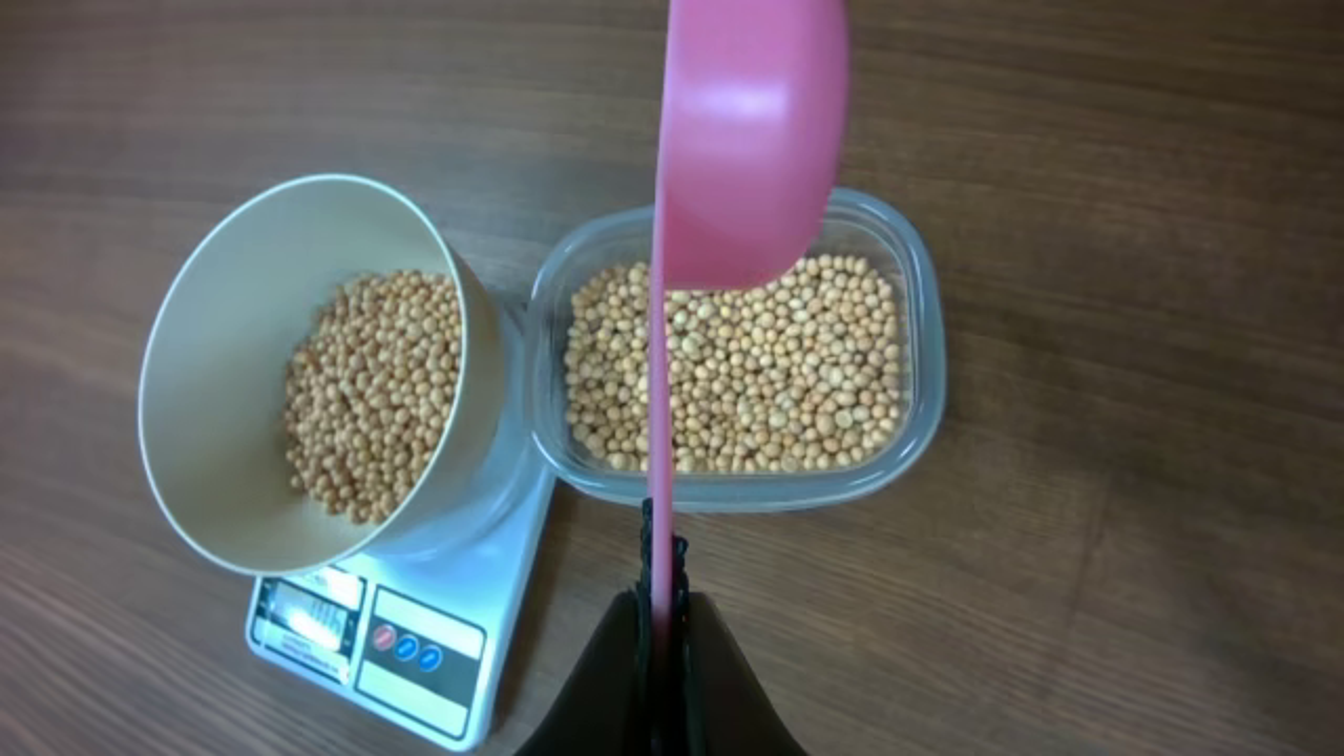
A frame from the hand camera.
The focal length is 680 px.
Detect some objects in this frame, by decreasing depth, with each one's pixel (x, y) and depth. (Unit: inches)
- white digital kitchen scale: [416, 631], 12.9 in
- white bowl: [223, 334], 12.9 in
- clear plastic container: [859, 225], 10.6 in

